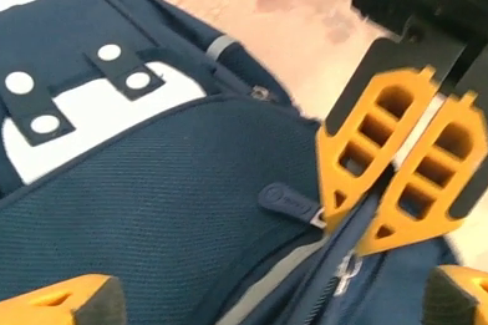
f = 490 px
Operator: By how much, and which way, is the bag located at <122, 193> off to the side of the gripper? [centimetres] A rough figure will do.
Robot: 7 cm left.
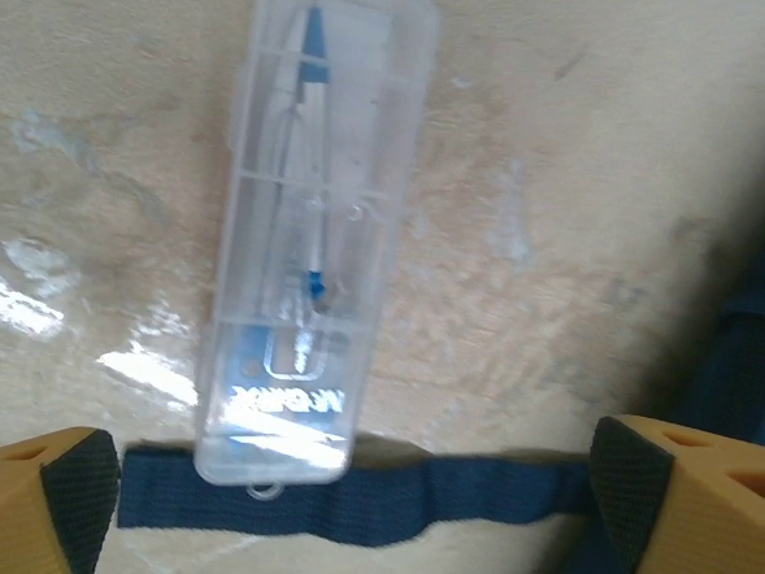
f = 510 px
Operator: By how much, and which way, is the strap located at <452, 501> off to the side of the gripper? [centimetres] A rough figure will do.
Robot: 4 cm right.
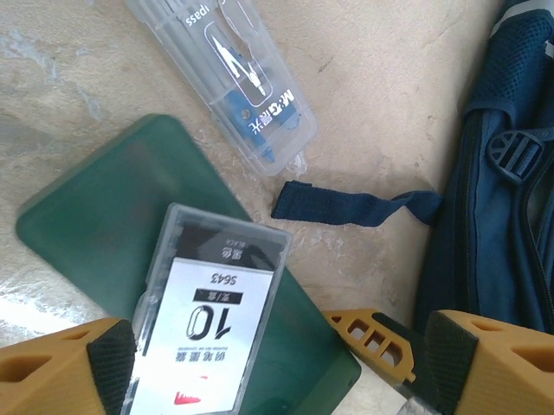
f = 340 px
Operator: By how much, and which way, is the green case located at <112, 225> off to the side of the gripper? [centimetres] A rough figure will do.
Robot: 6 cm left.
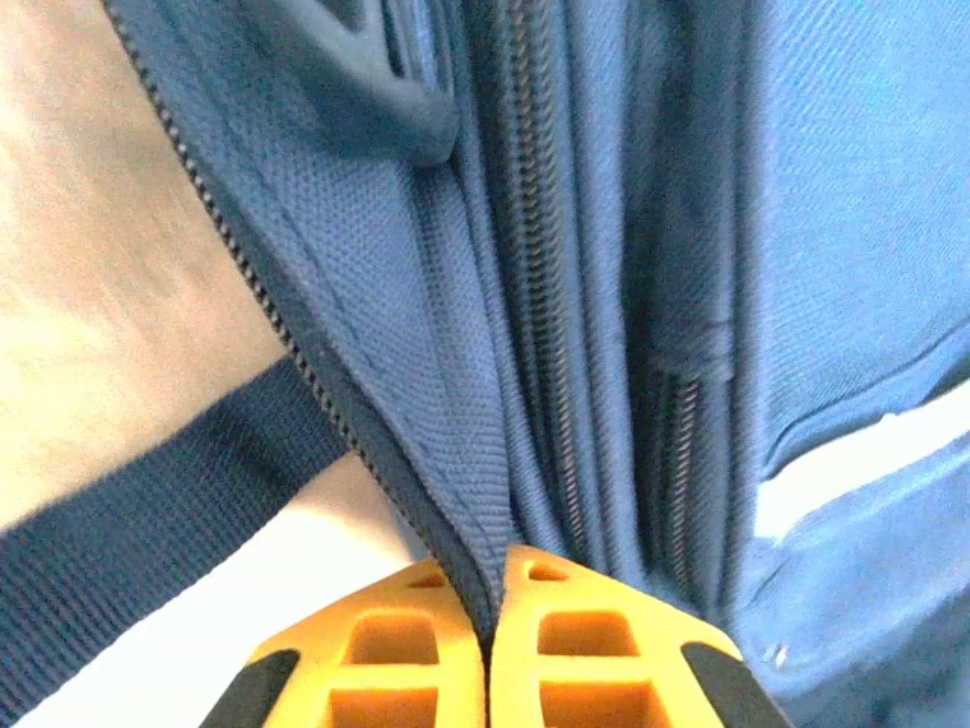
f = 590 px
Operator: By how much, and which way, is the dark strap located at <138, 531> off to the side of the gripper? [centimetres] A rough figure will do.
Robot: 5 cm left.
